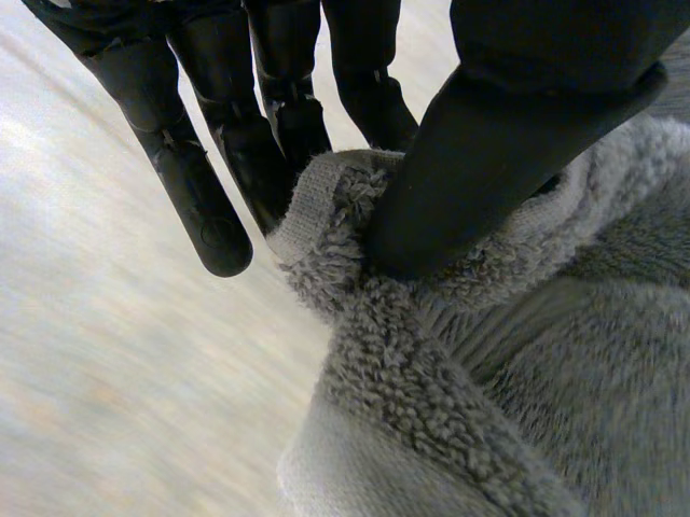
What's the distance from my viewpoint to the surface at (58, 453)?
46.2cm.
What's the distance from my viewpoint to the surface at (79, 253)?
51.9cm.
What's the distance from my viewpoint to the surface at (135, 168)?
56.3cm.
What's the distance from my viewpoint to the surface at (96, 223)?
53.3cm.
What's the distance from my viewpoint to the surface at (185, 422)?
50.3cm.
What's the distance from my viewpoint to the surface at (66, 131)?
54.9cm.
